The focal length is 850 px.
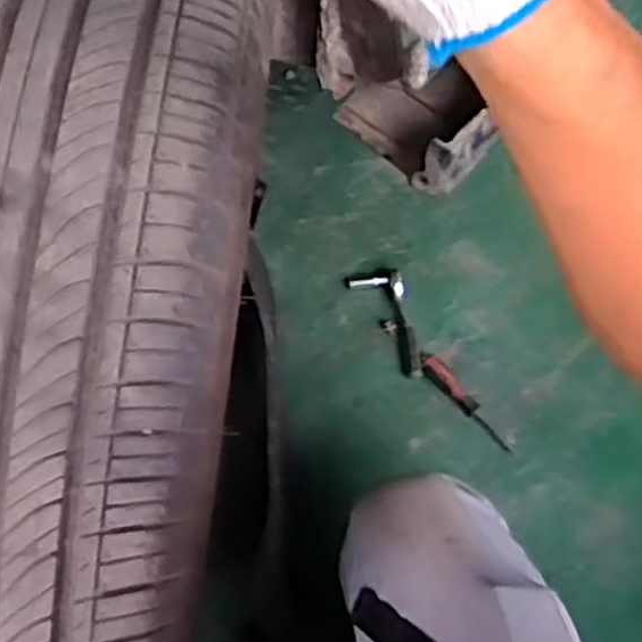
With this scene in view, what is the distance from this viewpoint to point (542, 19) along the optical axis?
242 millimetres

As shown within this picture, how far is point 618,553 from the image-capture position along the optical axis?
93.8 centimetres

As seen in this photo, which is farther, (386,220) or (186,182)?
(386,220)

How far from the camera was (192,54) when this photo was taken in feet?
1.368

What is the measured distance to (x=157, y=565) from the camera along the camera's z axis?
1.297 ft

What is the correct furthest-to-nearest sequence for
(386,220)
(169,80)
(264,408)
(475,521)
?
(386,220)
(264,408)
(475,521)
(169,80)

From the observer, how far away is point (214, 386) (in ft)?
1.340

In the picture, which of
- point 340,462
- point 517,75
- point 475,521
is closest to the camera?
point 517,75

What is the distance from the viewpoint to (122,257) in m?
0.376

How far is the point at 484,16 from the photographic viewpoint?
0.236 metres

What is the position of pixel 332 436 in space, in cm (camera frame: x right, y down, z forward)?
(1.4, 13.9, 102.0)

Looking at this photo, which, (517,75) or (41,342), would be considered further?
(41,342)

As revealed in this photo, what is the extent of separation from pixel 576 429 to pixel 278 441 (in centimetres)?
35.7

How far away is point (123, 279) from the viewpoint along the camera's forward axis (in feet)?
1.229

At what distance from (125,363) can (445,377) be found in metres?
0.709

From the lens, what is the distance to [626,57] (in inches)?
10.39

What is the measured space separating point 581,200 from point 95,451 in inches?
9.00

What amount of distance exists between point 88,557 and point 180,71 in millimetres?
233

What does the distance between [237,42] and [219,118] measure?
51 mm

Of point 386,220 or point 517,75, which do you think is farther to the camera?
point 386,220

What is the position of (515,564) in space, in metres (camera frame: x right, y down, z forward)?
(0.163, 0.205, 0.716)

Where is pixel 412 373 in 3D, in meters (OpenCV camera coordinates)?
(0.113, 0.066, 1.050)

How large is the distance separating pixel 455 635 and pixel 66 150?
47.9 centimetres
